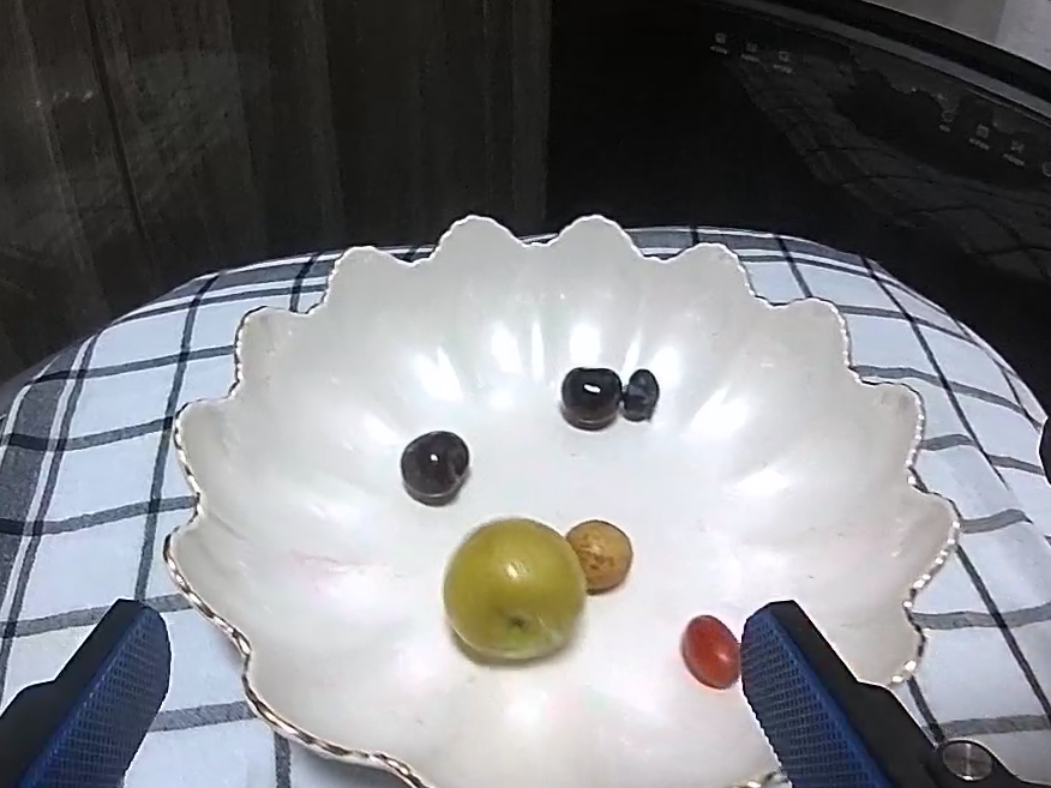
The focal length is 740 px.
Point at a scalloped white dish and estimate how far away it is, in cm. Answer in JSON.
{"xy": [824, 450], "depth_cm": 28.9}
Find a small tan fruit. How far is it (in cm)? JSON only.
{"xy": [598, 557], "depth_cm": 26.2}
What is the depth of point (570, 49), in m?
0.618
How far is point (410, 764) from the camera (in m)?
0.181
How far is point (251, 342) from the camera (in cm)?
30.0
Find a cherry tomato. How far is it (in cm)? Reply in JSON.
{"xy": [709, 650], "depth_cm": 23.6}
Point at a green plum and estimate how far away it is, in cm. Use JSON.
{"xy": [514, 588], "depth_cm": 22.5}
